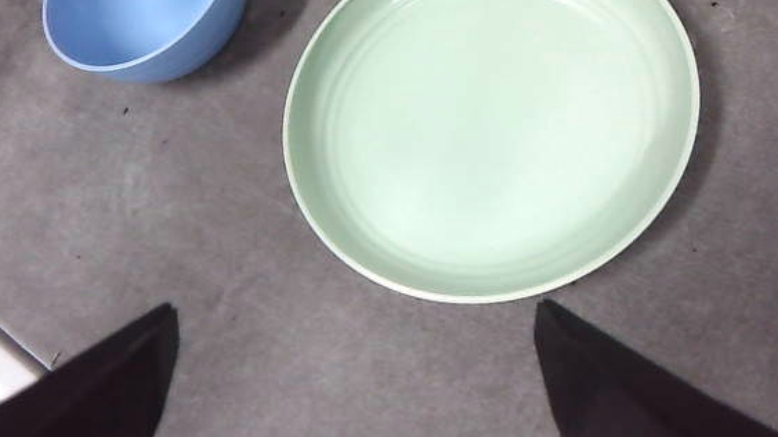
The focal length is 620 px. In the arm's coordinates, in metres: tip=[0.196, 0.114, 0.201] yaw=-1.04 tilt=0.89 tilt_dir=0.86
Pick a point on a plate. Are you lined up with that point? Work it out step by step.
Plate: pixel (491, 112)
Going straight down, the gripper lands at: (505, 409)
Gap right in the image ≈ 0.008 m, ignoring height (the point only appears left of the landing spot because of the viewpoint)
Gap up in the image ≈ 0.142 m
Image right, in the arm's axes = (cos(yaw), sin(yaw)) = (cos(-1.04), sin(-1.04)) = (0.506, -0.862)
Image up, in the arm's axes = (-sin(yaw), cos(yaw)) = (0.862, 0.506)
Move = gap right × image right + gap up × image up = 0.008 × (0.506, -0.862) + 0.142 × (0.862, 0.506) = (0.126, 0.065) m
New position = tip + move = (0.196, 0.114) + (0.126, 0.065) = (0.322, 0.179) m
Length of the move = √(0.126² + 0.065²) = 0.142 m
Lined up (within 0.02 m)? 0.142 ≥ 0.02, so no
